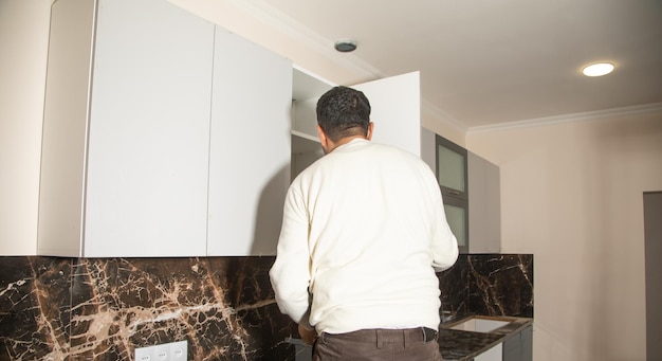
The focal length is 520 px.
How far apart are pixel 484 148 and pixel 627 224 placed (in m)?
1.20

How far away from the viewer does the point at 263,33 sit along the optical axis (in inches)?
89.8

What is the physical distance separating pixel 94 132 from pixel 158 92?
222mm

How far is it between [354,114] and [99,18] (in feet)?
2.31

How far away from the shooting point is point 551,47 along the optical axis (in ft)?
8.78

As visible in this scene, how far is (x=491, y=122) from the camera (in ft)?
13.9

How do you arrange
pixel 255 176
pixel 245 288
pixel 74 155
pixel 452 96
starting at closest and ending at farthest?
pixel 74 155 → pixel 255 176 → pixel 245 288 → pixel 452 96

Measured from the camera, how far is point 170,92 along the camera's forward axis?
1444 mm

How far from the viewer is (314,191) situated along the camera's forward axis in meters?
1.37

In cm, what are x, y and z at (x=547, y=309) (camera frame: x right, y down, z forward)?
(166, 99, 401)

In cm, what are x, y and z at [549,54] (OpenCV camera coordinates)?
(116, -67, 277)

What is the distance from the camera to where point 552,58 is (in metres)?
2.83

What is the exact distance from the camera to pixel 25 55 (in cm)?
146

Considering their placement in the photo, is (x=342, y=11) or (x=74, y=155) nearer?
(x=74, y=155)

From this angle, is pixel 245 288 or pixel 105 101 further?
pixel 245 288

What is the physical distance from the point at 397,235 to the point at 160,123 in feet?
2.29

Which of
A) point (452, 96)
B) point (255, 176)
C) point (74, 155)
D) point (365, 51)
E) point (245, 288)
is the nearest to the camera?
point (74, 155)

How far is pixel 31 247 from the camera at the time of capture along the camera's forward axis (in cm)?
141

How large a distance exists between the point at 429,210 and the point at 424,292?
0.75 ft

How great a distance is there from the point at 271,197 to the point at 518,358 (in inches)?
88.7

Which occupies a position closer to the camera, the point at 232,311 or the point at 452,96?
the point at 232,311

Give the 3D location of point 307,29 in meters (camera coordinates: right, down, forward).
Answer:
(-0.11, -0.71, 2.44)

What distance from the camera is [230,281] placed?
1.97 metres
